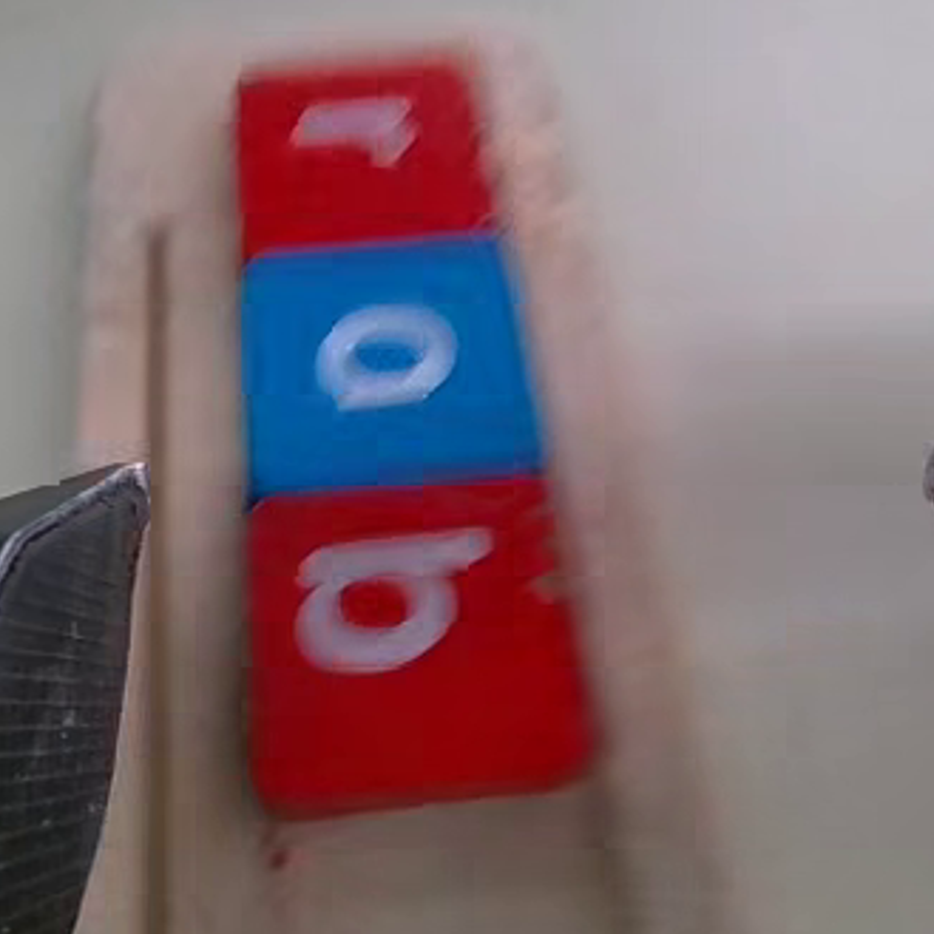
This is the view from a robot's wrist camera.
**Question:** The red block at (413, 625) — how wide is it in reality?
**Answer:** About 3.1 centimetres across.

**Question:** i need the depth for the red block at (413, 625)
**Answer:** About 10.7 centimetres.

